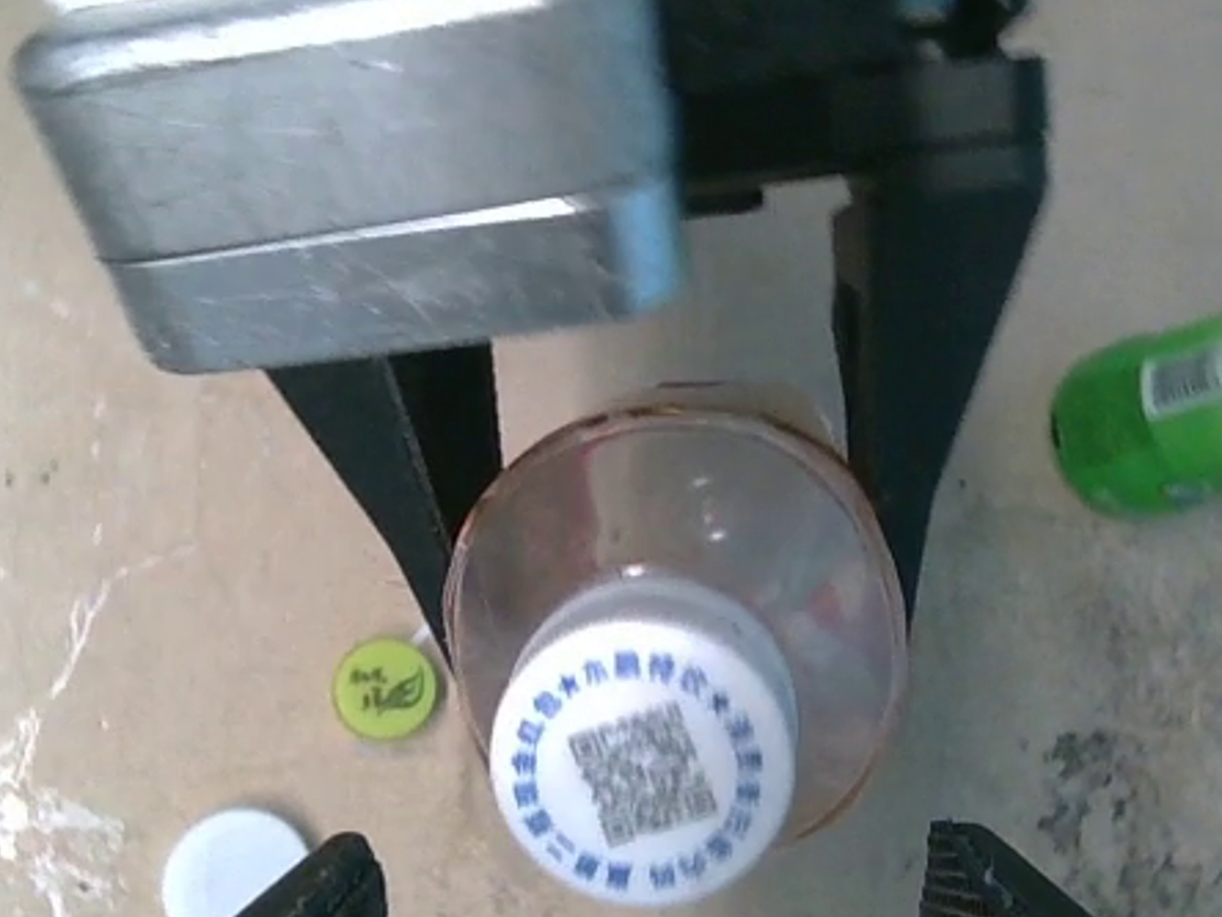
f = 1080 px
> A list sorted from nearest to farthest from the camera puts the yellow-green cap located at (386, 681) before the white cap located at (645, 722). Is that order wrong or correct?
Wrong
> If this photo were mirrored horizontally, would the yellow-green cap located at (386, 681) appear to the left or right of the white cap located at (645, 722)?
Right
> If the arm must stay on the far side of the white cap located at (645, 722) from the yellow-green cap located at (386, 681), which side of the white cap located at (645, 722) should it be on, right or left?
Right
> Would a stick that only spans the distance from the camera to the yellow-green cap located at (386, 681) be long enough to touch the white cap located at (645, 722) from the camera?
Yes
